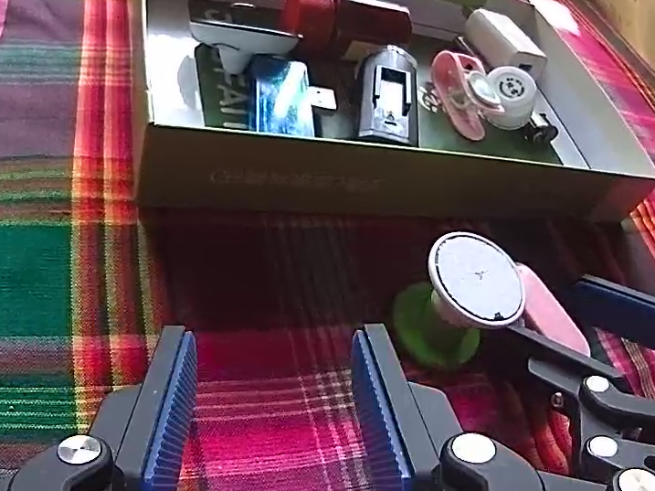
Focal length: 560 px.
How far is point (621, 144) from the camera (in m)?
0.255
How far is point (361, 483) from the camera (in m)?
0.140
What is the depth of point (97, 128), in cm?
19.5
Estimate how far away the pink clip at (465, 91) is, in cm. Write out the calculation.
Actual size: about 4.3 cm
Edge pixels: (444, 50), (484, 129)
Size in the image = sqrt((484 - 444)^2 + (129 - 50)^2) = 89 px
Distance from the camera = focal length * actual size / size in the image = 560 * 4.3 / 89 = 27.1 cm
